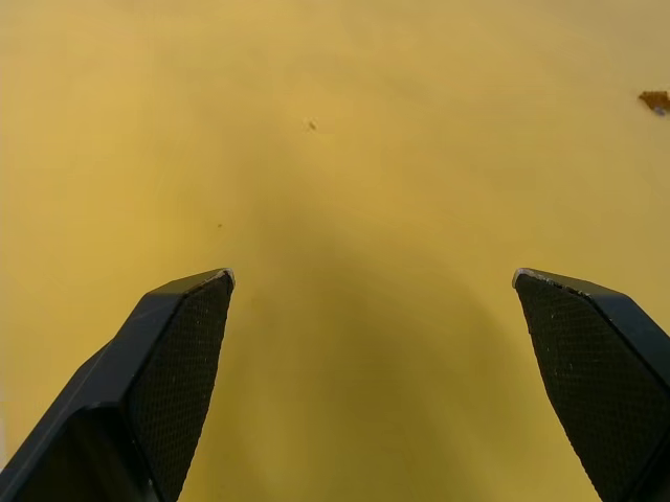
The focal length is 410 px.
For this photo, is the surface at column 640, row 333 or the surface at column 663, row 89 closer to the camera? the surface at column 640, row 333
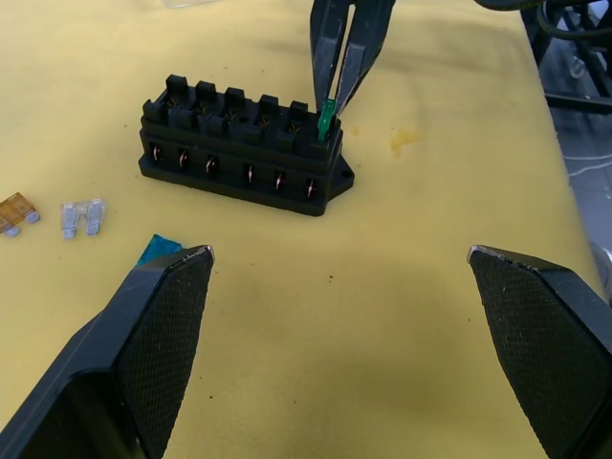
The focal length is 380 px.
For this photo, is the surface at column 358, row 293 or the surface at column 83, row 178 closer to the camera? the surface at column 358, row 293
